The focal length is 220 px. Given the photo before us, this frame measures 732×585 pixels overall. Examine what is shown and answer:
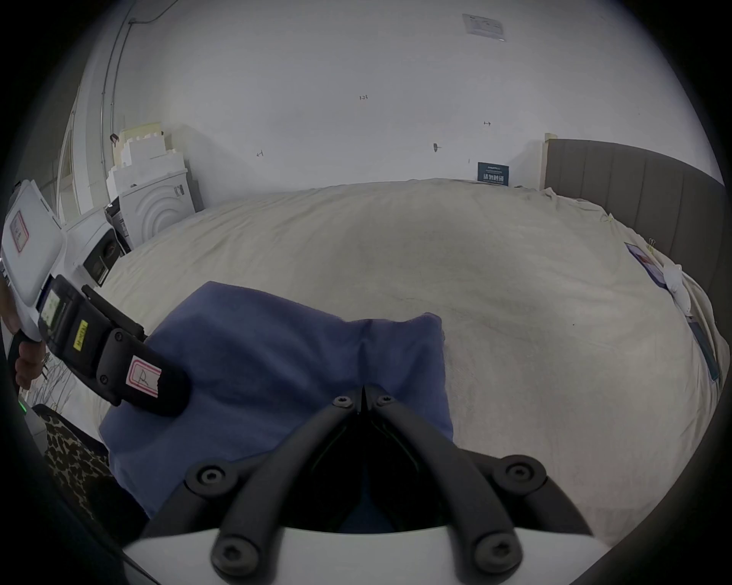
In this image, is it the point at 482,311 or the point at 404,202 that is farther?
the point at 404,202

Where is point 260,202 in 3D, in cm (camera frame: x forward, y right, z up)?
(80.7, -45.2, 39.1)

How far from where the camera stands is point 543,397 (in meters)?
0.100

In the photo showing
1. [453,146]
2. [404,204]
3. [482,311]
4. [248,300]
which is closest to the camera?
[248,300]

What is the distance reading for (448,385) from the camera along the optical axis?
0.399 ft

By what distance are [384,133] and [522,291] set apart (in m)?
1.051

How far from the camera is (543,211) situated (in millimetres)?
417

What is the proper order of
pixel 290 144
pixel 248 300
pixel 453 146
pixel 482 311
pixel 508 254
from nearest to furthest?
pixel 248 300
pixel 482 311
pixel 508 254
pixel 453 146
pixel 290 144

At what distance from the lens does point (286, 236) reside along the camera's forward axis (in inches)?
13.78

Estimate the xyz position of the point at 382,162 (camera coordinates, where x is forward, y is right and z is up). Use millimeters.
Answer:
(967, 80, 659)

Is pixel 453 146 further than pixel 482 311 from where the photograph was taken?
Yes

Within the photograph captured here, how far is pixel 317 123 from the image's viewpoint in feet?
2.903

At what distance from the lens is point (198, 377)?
114 millimetres

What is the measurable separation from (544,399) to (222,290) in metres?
0.242

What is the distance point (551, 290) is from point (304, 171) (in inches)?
48.21

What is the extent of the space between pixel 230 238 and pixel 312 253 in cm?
25.0

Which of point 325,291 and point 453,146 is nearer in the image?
point 325,291

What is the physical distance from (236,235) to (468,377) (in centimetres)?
47.9

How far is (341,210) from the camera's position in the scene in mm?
455

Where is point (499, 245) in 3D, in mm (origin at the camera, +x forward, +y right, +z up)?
(272, 193, 70)

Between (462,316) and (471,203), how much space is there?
41.7cm

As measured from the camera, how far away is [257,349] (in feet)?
0.397

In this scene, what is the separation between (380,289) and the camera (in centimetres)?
20.8
